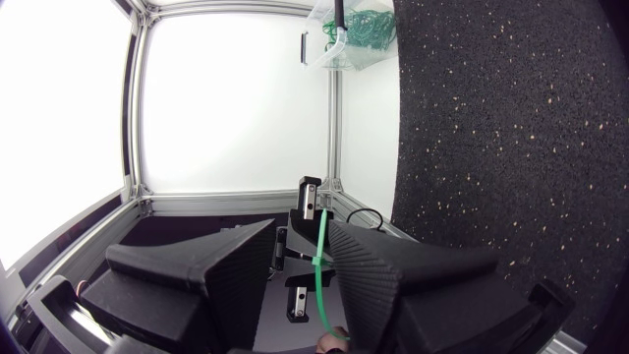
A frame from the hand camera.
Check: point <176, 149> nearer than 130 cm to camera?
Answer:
yes
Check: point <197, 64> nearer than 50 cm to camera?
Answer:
no
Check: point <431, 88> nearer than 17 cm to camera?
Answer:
no
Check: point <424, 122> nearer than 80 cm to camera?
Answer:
yes
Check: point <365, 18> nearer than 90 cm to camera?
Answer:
yes
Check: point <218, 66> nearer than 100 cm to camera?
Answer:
yes
